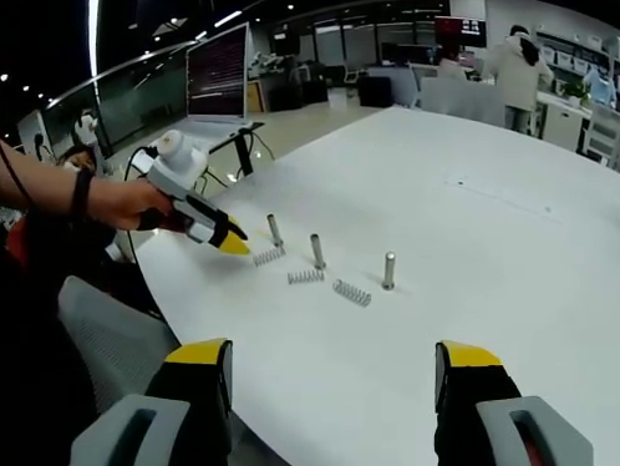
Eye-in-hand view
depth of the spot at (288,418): 22.3 cm.
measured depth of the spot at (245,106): 52.7 cm.
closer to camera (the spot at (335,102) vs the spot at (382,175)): The spot at (382,175).
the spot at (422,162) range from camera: 60.9 cm.
